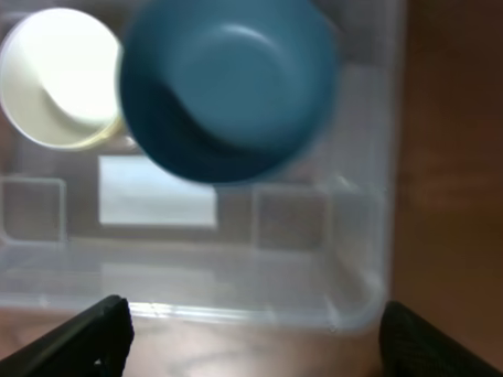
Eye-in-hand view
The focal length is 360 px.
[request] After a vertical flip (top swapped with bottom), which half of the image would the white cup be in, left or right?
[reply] left
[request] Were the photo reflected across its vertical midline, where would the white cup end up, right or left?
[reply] right
